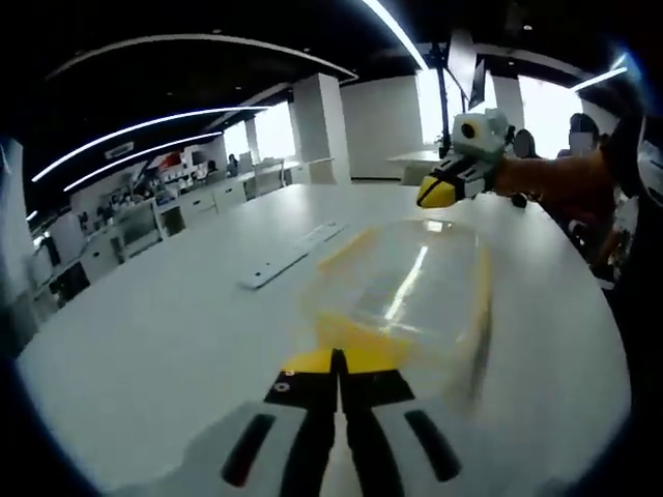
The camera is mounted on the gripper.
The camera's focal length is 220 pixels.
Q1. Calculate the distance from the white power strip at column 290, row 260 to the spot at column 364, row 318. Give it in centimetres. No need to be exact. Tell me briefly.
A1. I get 19 cm.

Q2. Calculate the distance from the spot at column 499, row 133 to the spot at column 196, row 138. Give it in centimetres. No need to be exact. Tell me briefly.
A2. I get 797 cm.

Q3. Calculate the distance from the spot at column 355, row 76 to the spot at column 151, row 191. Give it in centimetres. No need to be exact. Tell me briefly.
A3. I get 587 cm.

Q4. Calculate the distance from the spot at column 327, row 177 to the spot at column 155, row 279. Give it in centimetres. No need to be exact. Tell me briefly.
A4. I get 392 cm.

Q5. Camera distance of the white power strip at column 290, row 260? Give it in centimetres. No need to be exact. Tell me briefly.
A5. About 38 cm.

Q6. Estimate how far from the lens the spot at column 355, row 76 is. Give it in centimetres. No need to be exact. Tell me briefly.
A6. 402 cm or so.

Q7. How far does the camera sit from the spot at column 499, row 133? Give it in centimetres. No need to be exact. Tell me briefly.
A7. Approximately 20 cm.

